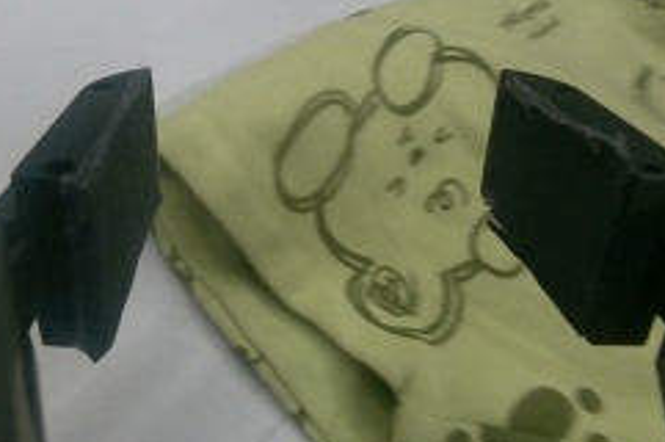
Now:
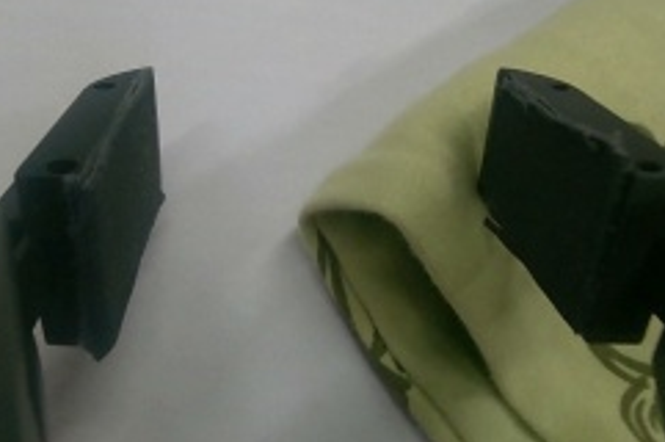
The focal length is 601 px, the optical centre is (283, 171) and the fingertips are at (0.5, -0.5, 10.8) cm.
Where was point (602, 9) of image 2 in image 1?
[333, 31]
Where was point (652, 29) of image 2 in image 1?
[353, 39]
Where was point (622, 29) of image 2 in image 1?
[335, 41]
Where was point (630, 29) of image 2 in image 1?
[340, 40]
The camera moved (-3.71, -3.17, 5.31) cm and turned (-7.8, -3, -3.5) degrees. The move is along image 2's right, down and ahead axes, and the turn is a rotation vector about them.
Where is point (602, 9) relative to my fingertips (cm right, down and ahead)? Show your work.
Match in image 1: (333, 31)
Lens distortion: small
With the camera's turn undone = (333, 31) rotated by (7.8, 3, 3.5) degrees = (379, -55)
Parallax in x = 379 − 602 = -223 px
Pixels from centre = 379 − 283 = 96 px
Depth = (focal length × move right − pixels from centre × move ahead) ÷ parallax = (601 × (-3.71) − 96 × 5.31) ÷ (-223) = (-2229.71 − 509.76) ÷ (-223) = -2739.47 ÷ (-223) = 12.3 cm
Right of the camera = (x − centre x) × depth ÷ focal length = (602 − 283) × 12.3 ÷ 601 = 6.5 cm
Down from the camera = (y − centre y) × depth ÷ focal length = (9 − 171) × 12.3 ÷ 601 = -3.3 cm
From the fingertips = (right, down, depth) − fingertips = (6.5, -3.3, 12.3) − (0.5, -0.5, 10.8) = (6.0, -2.8, 1.5) cm
Is that point where the fingertips would close? no
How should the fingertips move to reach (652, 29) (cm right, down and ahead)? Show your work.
Match in image 1: (353, 39)
Lens distortion: small
With the camera's turn undone = (353, 39) rotated by (7.8, 3, 3.5) degrees = (400, -46)
Parallax in x = 400 − 652 = -252 px
Pixels from centre = 400 − 283 = 117 px
Depth = (focal length × move right − pixels from centre × move ahead) ÷ parallax = (601 × (-3.71) − 117 × 5.31) ÷ (-252) = (-2229.71 − 621.27) ÷ (-252) = -2850.98 ÷ (-252) = 11.3 cm
Right of the camera = (x − centre x) × depth ÷ focal length = (652 − 283) × 11.3 ÷ 601 = 6.9 cm
Down from the camera = (y − centre y) × depth ÷ focal length = (29 − 171) × 11.3 ÷ 601 = -2.7 cm
From the fingertips = (right, down, depth) − fingertips = (6.9, -2.7, 11.3) − (0.5, -0.5, 10.8) = (6.4, -2.2, 0.5) cm
Is that point where the fingertips would close? no
